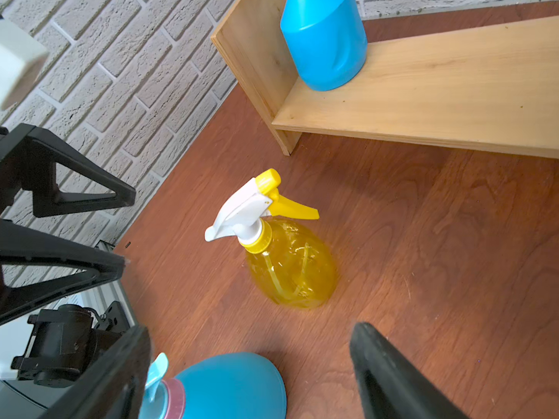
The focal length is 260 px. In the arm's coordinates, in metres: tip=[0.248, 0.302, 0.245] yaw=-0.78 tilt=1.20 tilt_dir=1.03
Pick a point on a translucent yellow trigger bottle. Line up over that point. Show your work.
Translucent yellow trigger bottle: pixel (290, 265)
Where the gripper would land: (377, 386)
Offset right in the image: about -0.042 m
Offset up in the image: about 0.089 m
Image right, in the arm's axes = (cos(yaw), sin(yaw)) = (cos(-0.78), sin(-0.78)) = (0.711, -0.703)
Image up, in the arm's axes = (-sin(yaw), cos(yaw)) = (0.703, 0.711)
Move = offset right * image right + offset up * image up = -0.042 * (0.711, -0.703) + 0.089 * (0.703, 0.711) = (0.033, 0.093) m
New position = tip + move = (0.248, 0.302) + (0.033, 0.093) = (0.281, 0.395) m
Distance to move = sqrt(0.033^2 + 0.093^2) = 0.099 m
Already lined up (within 0.02 m)? 0.099 >= 0.02, so no
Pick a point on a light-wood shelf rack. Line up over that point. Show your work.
Light-wood shelf rack: pixel (455, 86)
Where the gripper would land: (377, 386)
Offset right in the image: about 0.160 m
Offset up in the image: about 0.236 m
Image right, in the arm's axes = (cos(yaw), sin(yaw)) = (cos(-0.78), sin(-0.78)) = (0.711, -0.703)
Image up, in the arm's axes = (-sin(yaw), cos(yaw)) = (0.703, 0.711)
Move = offset right * image right + offset up * image up = 0.160 * (0.711, -0.703) + 0.236 * (0.703, 0.711) = (0.280, 0.055) m
New position = tip + move = (0.248, 0.302) + (0.280, 0.055) = (0.528, 0.357) m
Distance to move = sqrt(0.280^2 + 0.055^2) = 0.285 m
Already lined up (within 0.02 m)? 0.285 >= 0.02, so no
